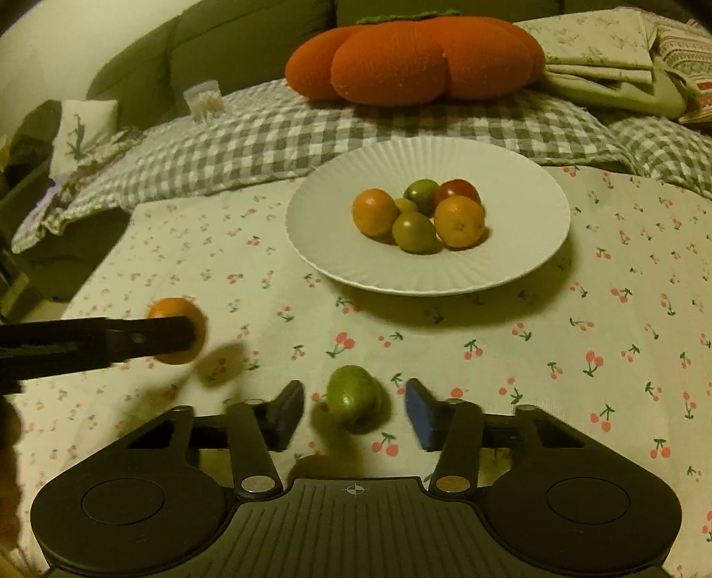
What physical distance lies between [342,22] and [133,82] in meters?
0.752

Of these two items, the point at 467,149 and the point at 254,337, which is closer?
the point at 254,337

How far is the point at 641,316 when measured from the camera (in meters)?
0.160

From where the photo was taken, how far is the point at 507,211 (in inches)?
8.93

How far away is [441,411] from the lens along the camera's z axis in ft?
0.316

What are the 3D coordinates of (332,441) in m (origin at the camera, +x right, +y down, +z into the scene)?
(-0.013, 0.067, 0.158)

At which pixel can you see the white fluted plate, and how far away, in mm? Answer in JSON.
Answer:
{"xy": [525, 249], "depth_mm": 182}

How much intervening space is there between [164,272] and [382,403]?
261 millimetres

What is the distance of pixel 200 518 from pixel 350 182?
27.5 cm

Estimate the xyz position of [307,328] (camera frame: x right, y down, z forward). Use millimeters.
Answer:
(-32, 13, 210)

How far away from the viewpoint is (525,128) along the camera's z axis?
287mm

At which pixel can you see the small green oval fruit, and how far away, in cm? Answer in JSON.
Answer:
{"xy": [354, 398], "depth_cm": 13.6}

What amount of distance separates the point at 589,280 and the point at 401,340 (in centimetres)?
14.1

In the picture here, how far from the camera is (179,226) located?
0.360 meters

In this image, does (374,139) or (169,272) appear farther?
(374,139)

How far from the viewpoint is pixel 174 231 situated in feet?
1.161

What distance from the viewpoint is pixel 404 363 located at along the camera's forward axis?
0.180 m

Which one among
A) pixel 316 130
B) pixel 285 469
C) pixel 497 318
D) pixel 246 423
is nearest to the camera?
pixel 246 423

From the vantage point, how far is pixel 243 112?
0.416m
